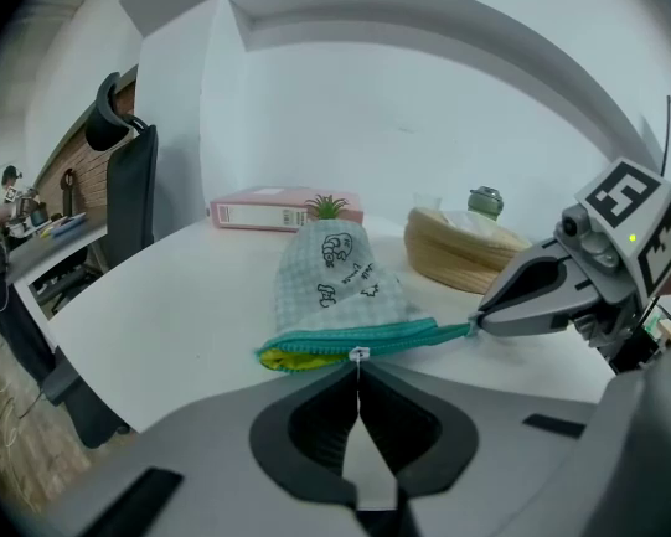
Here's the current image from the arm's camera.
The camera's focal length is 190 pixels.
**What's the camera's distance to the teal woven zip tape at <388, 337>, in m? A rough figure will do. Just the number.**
0.13

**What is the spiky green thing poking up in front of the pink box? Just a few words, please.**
A small potted plant

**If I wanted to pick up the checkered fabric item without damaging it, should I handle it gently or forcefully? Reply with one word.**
Gently

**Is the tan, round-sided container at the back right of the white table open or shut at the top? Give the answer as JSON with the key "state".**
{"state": "open"}

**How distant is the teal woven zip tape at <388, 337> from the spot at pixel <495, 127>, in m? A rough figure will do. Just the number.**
0.78

